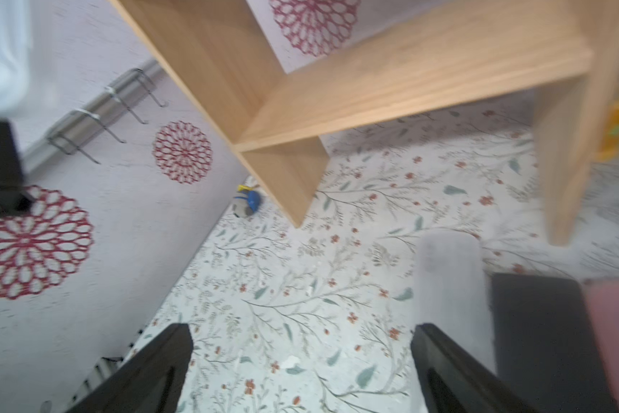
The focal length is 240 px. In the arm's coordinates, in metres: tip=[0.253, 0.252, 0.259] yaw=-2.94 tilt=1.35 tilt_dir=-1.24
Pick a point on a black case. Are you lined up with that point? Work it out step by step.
Black case: pixel (541, 345)
Spot straight below the gripper: below the picture
Offset right in the picture ≈ 0.122 m
Offset up in the picture ≈ 0.048 m
Picture right, in the arm's axes = (cos(yaw), sin(yaw)) = (cos(-2.94), sin(-2.94)) = (-0.980, -0.200)
Picture up, in the arm's axes = (-sin(yaw), cos(yaw)) = (0.200, -0.980)
Move = offset right × picture right + offset up × picture up = 0.122 × (-0.980, -0.200) + 0.048 × (0.200, -0.980) = (-0.110, -0.071) m
Goal = tip + move = (0.253, 0.252) + (-0.110, -0.071) = (0.143, 0.181) m
Distance to move = √((-0.110)² + (-0.071)²) = 0.131 m
Lined up (within 0.02 m)? 0.131 ≥ 0.02, so no
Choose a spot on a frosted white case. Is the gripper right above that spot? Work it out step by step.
Frosted white case: pixel (451, 289)
Spot straight below the gripper: below the picture
Offset right in the picture ≈ 0.076 m
Offset up in the picture ≈ 0.122 m
Picture right, in the arm's axes = (cos(yaw), sin(yaw)) = (cos(-2.94), sin(-2.94)) = (-0.980, -0.200)
Picture up, in the arm's axes = (-sin(yaw), cos(yaw)) = (0.200, -0.980)
Move = offset right × picture right + offset up × picture up = 0.076 × (-0.980, -0.200) + 0.122 × (0.200, -0.980) = (-0.050, -0.135) m
Goal = tip + move = (0.253, 0.252) + (-0.050, -0.135) = (0.203, 0.117) m
Distance to move = √((-0.050)² + (-0.135)²) = 0.144 m
Lined up (within 0.02 m)? 0.144 ≥ 0.02, so no
